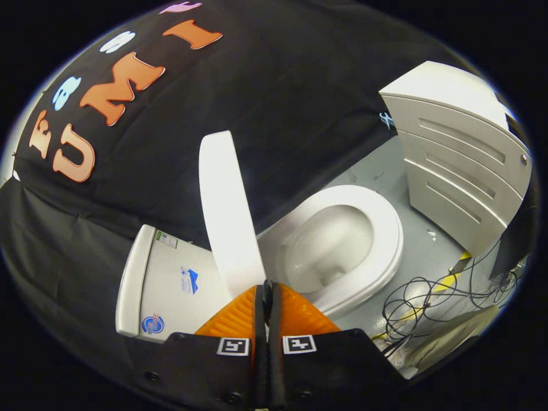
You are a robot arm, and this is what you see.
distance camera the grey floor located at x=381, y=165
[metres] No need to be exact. The grey floor located at x=381, y=165 sits about 0.90 m away.
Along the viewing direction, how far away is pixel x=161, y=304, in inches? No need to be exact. Looks like 12 in.
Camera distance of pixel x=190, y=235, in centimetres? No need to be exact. 111 cm from the camera.
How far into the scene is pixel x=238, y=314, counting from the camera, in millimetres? About 94 mm.
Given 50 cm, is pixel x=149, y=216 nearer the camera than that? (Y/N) N
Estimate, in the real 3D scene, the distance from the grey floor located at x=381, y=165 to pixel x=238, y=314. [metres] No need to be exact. Roughly 1.07 m in a straight line.
